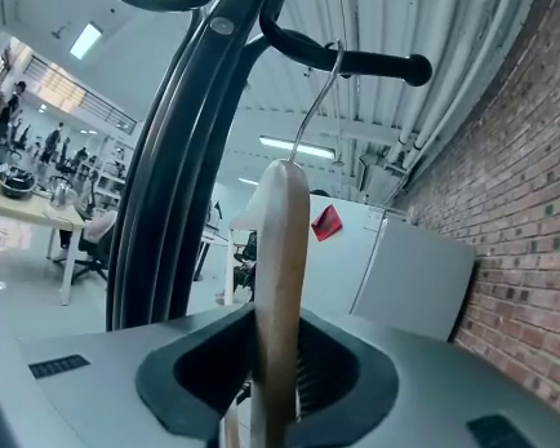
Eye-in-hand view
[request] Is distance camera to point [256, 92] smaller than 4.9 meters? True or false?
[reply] true
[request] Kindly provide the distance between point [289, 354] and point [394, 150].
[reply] 2.40 meters
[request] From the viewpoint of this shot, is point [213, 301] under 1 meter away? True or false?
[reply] false
